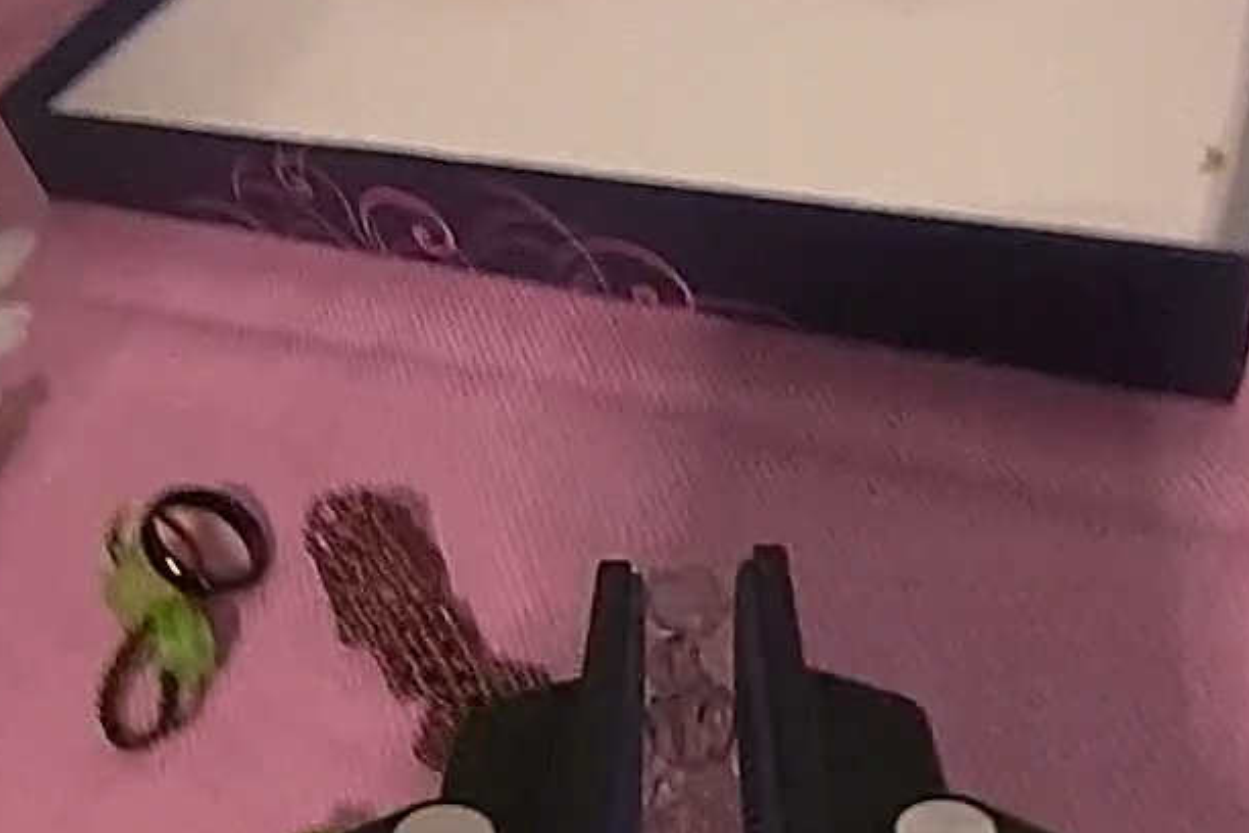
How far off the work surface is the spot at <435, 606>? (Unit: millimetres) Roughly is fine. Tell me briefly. It's 0 millimetres up.
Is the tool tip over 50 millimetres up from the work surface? no
